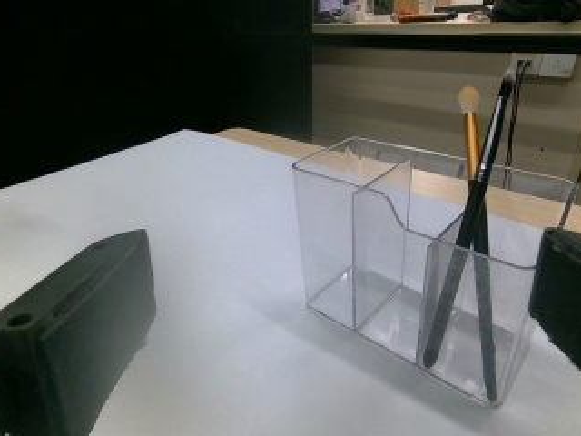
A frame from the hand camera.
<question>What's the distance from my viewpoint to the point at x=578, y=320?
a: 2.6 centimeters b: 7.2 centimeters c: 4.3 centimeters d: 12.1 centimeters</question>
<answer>b</answer>
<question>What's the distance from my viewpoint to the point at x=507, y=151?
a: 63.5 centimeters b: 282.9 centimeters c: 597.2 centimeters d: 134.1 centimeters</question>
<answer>d</answer>
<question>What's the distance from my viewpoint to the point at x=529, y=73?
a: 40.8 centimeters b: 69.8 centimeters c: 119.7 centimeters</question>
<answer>c</answer>
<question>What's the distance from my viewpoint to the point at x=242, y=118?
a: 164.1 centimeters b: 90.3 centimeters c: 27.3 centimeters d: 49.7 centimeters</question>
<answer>a</answer>
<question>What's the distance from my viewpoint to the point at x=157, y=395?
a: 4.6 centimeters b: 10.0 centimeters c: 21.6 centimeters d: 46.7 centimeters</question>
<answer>c</answer>
